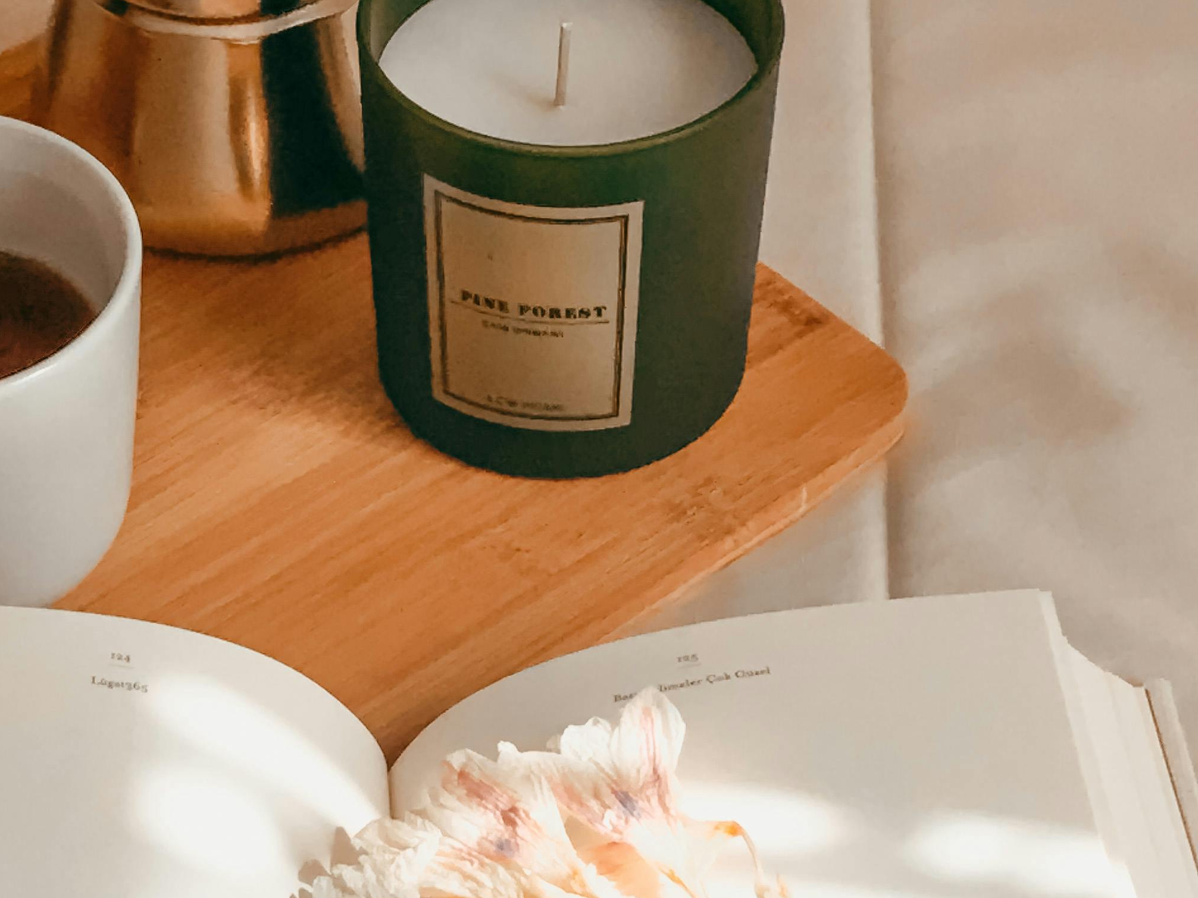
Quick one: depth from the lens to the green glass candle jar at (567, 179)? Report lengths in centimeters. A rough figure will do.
60
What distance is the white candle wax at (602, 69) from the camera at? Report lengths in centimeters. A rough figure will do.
62
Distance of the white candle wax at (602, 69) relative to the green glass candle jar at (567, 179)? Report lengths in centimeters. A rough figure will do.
4
